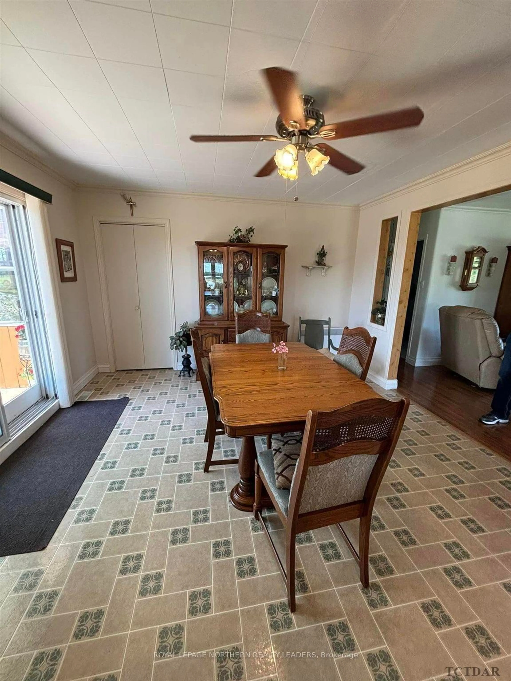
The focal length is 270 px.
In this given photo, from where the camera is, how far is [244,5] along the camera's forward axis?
104cm

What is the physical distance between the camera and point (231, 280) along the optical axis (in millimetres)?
3729

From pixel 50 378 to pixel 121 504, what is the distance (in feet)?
6.38

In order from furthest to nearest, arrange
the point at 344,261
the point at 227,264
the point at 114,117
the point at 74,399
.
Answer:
1. the point at 344,261
2. the point at 227,264
3. the point at 74,399
4. the point at 114,117

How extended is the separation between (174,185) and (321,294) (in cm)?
264

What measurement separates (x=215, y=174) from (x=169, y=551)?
3321mm

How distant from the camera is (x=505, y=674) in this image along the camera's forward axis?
40.8 inches

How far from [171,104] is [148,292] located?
2.58 m

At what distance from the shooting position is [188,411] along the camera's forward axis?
2.93m

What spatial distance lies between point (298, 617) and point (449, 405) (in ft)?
9.55

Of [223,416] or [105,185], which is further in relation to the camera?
[105,185]

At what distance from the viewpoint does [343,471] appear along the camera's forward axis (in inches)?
43.3

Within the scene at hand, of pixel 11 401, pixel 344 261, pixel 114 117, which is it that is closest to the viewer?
pixel 114 117

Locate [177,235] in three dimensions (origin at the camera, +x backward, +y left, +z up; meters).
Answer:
(-3.81, 1.11, 1.50)

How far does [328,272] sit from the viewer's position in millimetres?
4363

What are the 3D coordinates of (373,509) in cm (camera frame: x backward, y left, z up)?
(-166, -73, -105)

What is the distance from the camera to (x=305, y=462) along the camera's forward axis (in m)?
0.98

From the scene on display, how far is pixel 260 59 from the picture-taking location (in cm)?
132

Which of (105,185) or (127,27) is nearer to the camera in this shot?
(127,27)

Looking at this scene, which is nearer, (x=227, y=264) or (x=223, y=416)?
(x=223, y=416)

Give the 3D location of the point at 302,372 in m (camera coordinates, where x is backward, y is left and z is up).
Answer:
(-1.98, -0.35, -0.24)

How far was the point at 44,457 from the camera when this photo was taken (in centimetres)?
218

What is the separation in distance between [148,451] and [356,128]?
271cm
